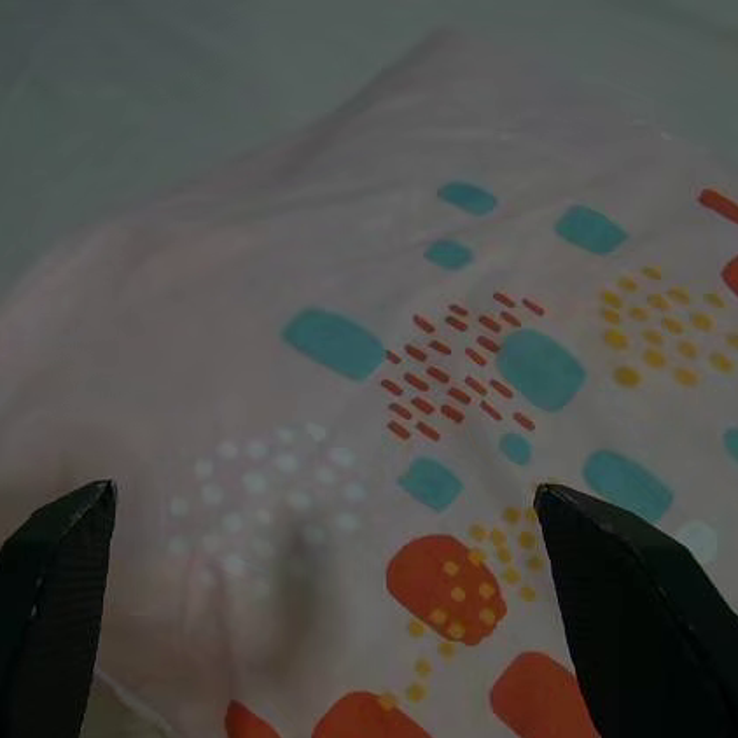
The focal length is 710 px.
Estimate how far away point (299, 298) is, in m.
0.280
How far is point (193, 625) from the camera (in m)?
0.238
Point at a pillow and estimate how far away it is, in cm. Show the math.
Position in the image: (481, 289)
Edges: (162, 726), (734, 180)
Apparent size = √((734 - 162)² + (726 - 180)²) = 791 px
Actual size ≈ 33.4 cm
Depth = focal length · actual size / apparent size = 710 · 33.4 / 791 = 30.0 cm
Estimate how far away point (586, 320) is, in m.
0.264
